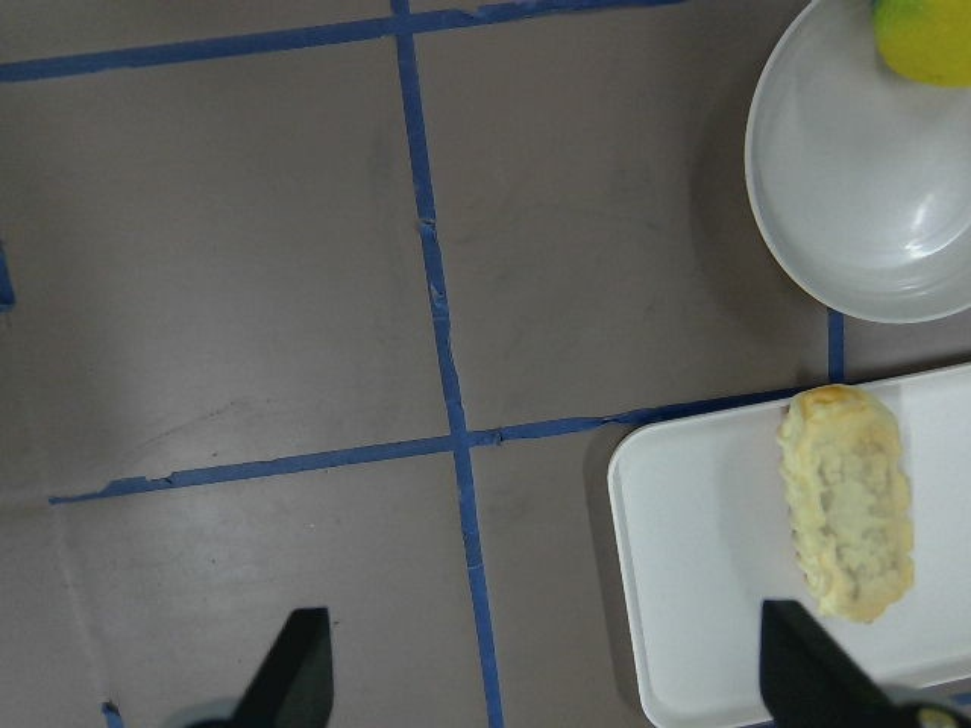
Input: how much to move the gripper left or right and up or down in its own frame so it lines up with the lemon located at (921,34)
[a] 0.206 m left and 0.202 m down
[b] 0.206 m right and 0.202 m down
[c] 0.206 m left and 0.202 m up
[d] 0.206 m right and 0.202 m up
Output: d
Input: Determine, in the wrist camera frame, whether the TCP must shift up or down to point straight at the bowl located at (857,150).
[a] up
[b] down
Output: a
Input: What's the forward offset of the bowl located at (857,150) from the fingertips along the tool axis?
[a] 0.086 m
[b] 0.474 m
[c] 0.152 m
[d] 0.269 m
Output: d
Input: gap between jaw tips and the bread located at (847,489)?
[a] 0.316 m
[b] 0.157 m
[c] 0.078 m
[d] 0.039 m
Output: a
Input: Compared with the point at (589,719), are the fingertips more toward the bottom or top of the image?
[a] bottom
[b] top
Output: b
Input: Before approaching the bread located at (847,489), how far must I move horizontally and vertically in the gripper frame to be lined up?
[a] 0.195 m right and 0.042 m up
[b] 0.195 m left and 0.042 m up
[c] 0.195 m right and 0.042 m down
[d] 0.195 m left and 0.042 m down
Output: c
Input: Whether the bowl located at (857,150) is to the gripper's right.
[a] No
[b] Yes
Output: b
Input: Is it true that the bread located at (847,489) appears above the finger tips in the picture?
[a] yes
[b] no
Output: a
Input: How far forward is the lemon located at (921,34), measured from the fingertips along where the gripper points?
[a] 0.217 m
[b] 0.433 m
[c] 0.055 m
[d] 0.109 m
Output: a
